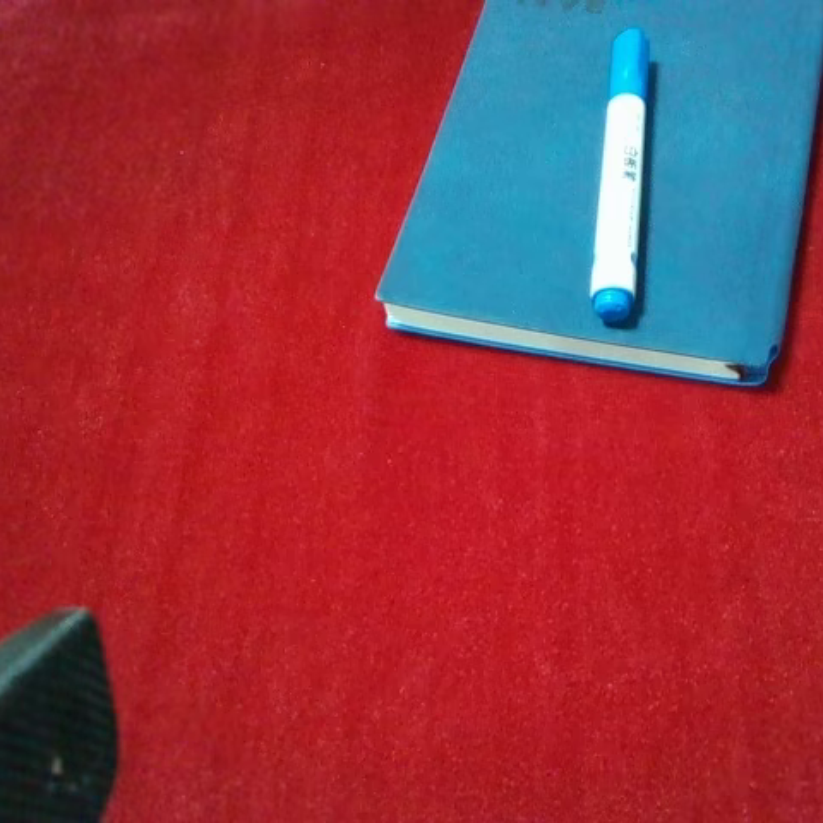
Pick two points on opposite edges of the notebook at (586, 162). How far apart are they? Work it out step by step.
Actual span ≈ 15.3 cm
Edge pixels: (437, 140), (803, 195)
Span in the image = √((803 − 437)² + (195 − 140)²) = 370 px
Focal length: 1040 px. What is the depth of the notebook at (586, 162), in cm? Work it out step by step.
Distance = focal length × actual span ÷ span in the image = 1040 × 15.3 ÷ 370 = 43.0 cm
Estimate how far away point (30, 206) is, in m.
0.476
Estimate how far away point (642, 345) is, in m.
0.389
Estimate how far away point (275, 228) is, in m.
0.457
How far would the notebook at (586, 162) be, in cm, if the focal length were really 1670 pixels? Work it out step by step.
Distance = focal length × actual span ÷ span in the image = 1670 × 15.3 ÷ 370 = 69.1 cm
